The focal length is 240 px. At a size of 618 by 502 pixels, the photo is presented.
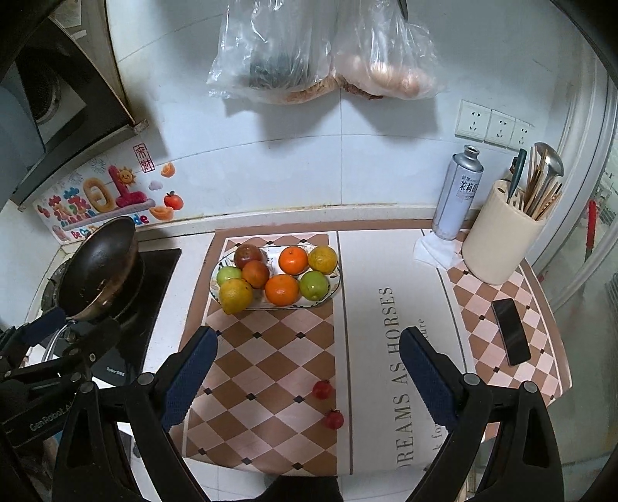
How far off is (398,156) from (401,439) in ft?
1.827

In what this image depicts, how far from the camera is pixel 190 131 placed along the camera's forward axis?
1.359ft

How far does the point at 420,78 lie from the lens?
0.829 feet

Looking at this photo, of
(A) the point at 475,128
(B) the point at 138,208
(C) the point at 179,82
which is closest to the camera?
(C) the point at 179,82

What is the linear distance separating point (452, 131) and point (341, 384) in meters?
0.566

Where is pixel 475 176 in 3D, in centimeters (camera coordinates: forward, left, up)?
(39.1, -35.7, 18.3)

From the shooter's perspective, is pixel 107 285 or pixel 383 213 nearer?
pixel 107 285

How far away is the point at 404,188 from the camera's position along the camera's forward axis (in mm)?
537

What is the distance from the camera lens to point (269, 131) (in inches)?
17.00

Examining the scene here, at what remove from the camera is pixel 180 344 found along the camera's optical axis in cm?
42.0

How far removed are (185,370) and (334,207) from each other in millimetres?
548

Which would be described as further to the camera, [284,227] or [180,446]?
[284,227]

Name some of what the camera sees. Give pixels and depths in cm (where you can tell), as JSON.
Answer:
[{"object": "oval plate", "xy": [331, 281], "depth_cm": 47.3}, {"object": "dark red fruit", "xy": [248, 255], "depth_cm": 47.6}, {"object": "utensil holder", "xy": [502, 239], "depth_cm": 36.3}, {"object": "phone", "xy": [510, 331]}, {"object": "black pan", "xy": [100, 262]}, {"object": "lemon", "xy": [236, 295], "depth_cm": 40.1}]

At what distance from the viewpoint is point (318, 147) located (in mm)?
464

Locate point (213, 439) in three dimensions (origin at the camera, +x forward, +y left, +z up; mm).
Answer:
(301, 162, -302)

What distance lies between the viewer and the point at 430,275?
0.483m

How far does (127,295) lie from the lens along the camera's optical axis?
16.53 inches

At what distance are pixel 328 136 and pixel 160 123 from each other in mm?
374
